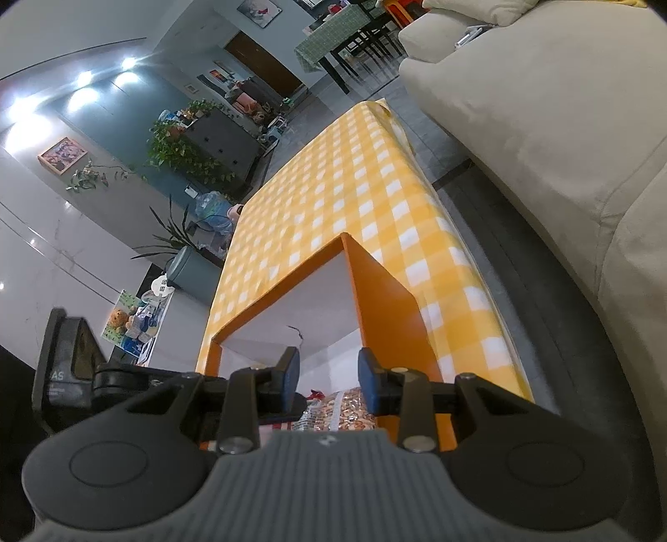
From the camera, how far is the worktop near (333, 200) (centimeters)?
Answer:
Somewhere near 58.0 centimeters.
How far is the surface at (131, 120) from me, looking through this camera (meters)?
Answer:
I'd say 2.440 meters.
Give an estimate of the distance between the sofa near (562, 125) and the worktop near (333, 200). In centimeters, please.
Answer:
About 42.3 centimeters apart.
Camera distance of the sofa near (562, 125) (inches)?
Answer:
It's roughly 11.2 inches from the lens.
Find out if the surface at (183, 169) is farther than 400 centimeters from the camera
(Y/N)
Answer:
N
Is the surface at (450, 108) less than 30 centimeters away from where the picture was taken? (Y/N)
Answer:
N
